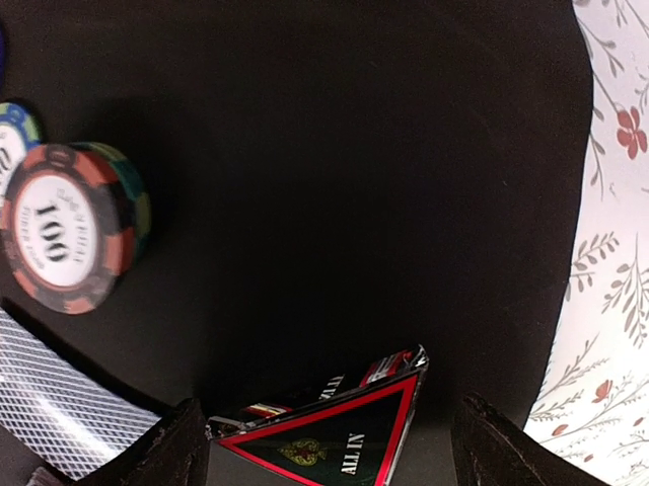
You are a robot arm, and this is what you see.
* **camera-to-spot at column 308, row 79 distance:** 75 mm
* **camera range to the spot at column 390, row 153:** 80 mm
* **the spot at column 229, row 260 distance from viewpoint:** 84 mm
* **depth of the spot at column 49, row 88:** 70 mm
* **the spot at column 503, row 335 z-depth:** 92 mm
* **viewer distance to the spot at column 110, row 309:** 85 mm
